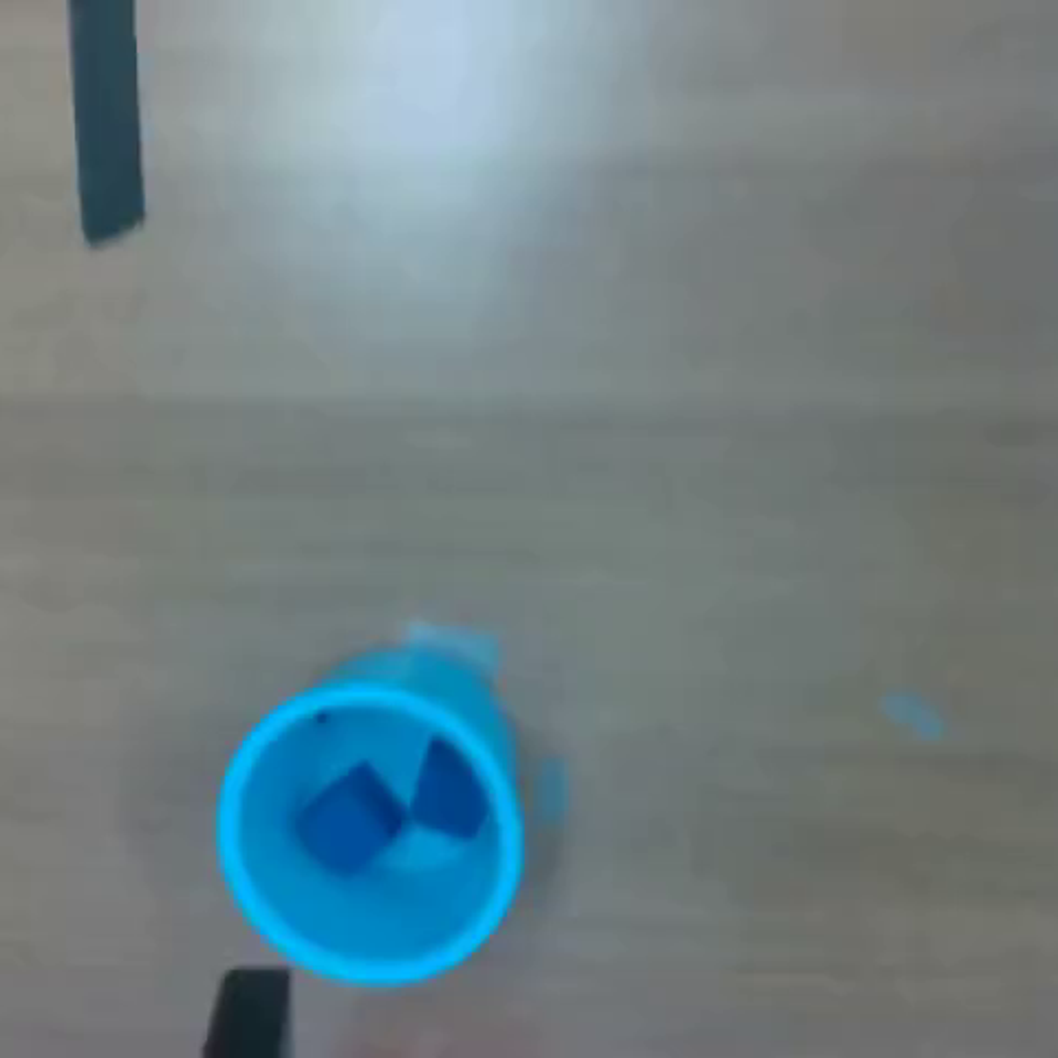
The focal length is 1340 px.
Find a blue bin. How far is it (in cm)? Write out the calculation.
Pixel: (389, 924)
Opposite edges: (216, 835), (519, 802)
Span in pixels = √((519 - 216)² + (835 - 802)²) = 305 px
Actual span ≈ 9.9 cm
Depth = focal length · actual span / span in pixels = 1340 · 9.9 / 305 = 43.5 cm
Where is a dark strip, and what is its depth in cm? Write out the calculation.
Pixel: (104, 93)
Opposite edges: (74, 122), (140, 119)
Span in pixels = √((140 - 74)² + (122 - 119)²) = 66 px
Actual span ≈ 2.3 cm
Depth = focal length · actual span / span in pixels = 1340 · 2.3 / 66 = 46.7 cm
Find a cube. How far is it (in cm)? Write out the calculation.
Pixel: (353, 816)
Opposite edges: (314, 856), (386, 785)
Span in pixels = √((386 - 314)² + (856 - 785)²) = 101 px
Actual span ≈ 3.6 cm
Depth = focal length · actual span / span in pixels = 1340 · 3.6 / 101 = 47.8 cm
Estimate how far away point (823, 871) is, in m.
0.483
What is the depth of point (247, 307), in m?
0.473
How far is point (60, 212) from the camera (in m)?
0.477
